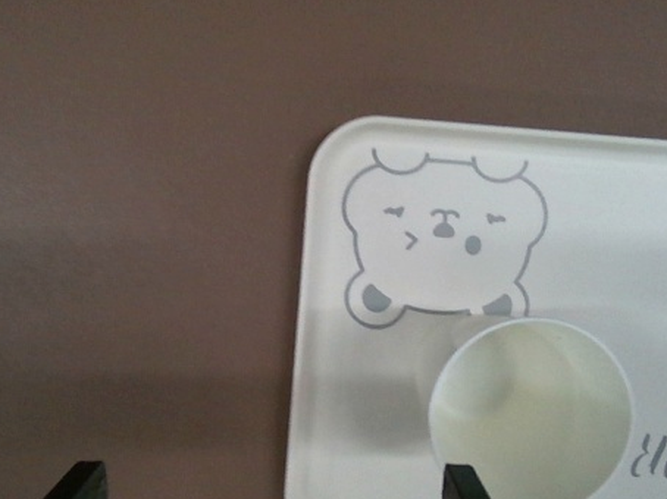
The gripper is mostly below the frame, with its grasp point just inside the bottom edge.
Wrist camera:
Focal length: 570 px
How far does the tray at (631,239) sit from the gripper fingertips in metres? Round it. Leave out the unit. 0.23
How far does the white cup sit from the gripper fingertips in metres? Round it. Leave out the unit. 0.18
